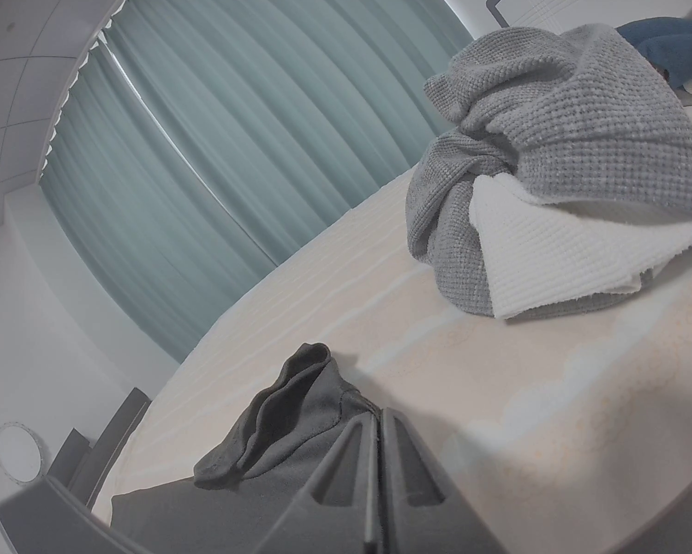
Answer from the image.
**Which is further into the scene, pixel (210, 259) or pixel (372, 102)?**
pixel (210, 259)

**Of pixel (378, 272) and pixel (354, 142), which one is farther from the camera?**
pixel (354, 142)

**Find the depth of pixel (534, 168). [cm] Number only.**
7.3

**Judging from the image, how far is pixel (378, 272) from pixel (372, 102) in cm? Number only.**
119.9

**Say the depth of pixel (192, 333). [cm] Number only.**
181.7

